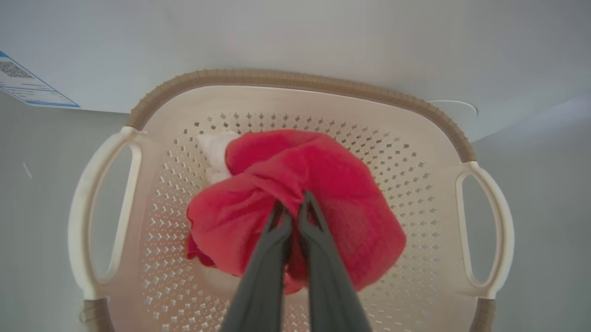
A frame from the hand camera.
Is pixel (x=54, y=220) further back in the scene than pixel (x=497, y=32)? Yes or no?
Yes
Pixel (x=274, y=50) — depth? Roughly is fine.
Approx. 20 cm
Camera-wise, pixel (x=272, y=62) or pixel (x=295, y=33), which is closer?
Pixel (x=295, y=33)
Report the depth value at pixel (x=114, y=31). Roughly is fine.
Approx. 17 cm
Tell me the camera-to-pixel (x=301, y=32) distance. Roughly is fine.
Approx. 18 cm
